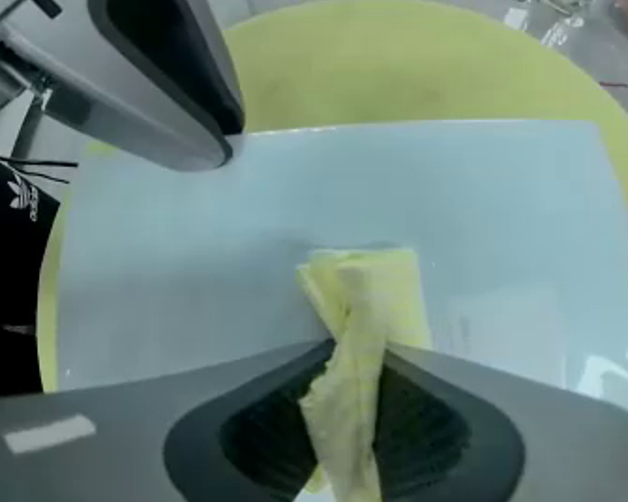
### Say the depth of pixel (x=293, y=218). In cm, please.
12.3 centimeters

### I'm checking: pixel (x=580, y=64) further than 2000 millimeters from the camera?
no

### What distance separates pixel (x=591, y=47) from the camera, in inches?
35.4 inches

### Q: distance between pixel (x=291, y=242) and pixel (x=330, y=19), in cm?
23.0 centimeters

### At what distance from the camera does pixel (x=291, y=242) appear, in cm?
12.2 centimeters

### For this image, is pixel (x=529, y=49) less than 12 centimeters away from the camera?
no

